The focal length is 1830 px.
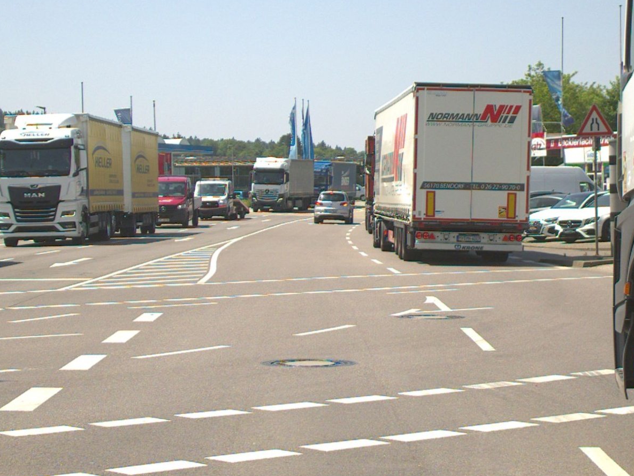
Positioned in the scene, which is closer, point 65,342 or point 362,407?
point 362,407

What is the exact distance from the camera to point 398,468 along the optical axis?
33.3 feet

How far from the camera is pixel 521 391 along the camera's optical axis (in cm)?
1411

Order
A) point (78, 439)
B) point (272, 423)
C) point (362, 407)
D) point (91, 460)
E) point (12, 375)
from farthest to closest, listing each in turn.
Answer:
point (12, 375) → point (362, 407) → point (272, 423) → point (78, 439) → point (91, 460)

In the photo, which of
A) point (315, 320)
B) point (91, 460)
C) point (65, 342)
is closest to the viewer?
point (91, 460)

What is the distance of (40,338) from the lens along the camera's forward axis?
62.2 feet

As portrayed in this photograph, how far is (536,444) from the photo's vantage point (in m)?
11.0

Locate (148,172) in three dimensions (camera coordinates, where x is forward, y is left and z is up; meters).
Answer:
(66.47, 6.11, 2.38)

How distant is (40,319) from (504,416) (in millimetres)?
10240

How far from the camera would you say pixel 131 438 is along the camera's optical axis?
11261mm

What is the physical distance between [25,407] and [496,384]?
12.7 feet

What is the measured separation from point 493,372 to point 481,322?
5439 millimetres

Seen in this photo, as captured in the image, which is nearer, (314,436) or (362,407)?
(314,436)

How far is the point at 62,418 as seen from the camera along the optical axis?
12.2 meters

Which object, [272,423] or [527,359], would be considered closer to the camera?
[272,423]

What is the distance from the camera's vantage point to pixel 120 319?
21.6 meters

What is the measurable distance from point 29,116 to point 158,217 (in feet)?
42.7

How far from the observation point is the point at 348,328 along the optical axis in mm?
20089

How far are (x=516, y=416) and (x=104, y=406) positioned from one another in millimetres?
2906

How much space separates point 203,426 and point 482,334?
798 centimetres

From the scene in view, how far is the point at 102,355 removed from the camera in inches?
667

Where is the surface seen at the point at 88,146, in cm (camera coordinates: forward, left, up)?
(5502, 688, 273)

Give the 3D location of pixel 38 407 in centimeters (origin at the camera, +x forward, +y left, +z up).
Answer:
(1288, 195, -118)
